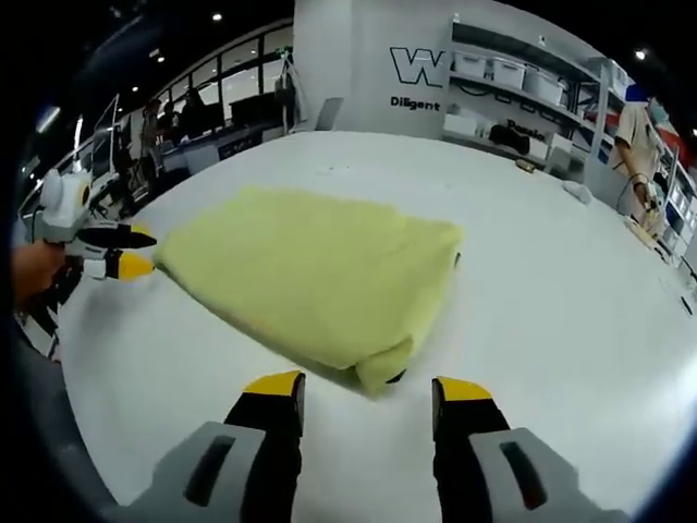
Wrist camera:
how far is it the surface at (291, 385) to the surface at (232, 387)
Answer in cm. About 6.9 cm.
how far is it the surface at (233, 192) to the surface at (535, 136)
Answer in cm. About 281.1 cm.
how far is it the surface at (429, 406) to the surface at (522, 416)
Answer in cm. About 6.9 cm.
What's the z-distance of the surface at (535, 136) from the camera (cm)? It's about 163.5 cm away.
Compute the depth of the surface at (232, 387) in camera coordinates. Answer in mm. The camera is 121 mm from the surface at (232, 387).
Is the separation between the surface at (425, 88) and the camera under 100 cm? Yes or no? no
